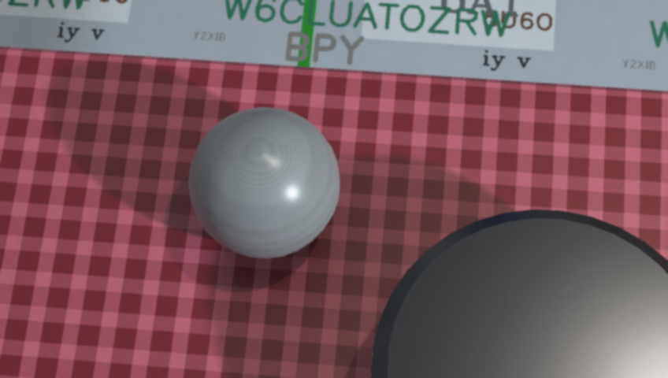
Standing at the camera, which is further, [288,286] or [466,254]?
[288,286]

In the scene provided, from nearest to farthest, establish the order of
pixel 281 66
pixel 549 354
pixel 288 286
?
pixel 549 354 < pixel 288 286 < pixel 281 66

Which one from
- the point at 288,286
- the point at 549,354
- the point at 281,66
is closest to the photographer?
the point at 549,354

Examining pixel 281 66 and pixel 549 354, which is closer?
pixel 549 354

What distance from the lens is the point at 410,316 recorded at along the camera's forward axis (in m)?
0.379

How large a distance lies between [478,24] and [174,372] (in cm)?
102.2

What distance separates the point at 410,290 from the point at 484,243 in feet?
0.072

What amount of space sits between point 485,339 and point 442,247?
26 millimetres

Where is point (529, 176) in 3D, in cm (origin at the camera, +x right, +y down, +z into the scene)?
(5.4, -0.3, 43.0)

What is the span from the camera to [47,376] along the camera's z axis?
0.412 m

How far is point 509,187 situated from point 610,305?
0.061 metres

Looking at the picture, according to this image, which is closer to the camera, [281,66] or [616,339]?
[616,339]

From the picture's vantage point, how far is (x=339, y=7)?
1411mm

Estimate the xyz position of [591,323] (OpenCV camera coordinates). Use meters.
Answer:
(0.062, 0.033, 0.377)

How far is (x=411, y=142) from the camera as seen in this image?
0.435 meters

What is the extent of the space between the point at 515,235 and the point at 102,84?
0.133 m

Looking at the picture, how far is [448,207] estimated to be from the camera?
42.7 centimetres

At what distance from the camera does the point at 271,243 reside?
15.68 inches

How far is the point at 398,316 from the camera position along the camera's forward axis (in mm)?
379

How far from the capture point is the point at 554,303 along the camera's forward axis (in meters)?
0.379

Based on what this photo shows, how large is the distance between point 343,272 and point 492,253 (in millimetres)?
52

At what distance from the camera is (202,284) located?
0.421m

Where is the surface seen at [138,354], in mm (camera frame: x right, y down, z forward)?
(-52, 44, 414)
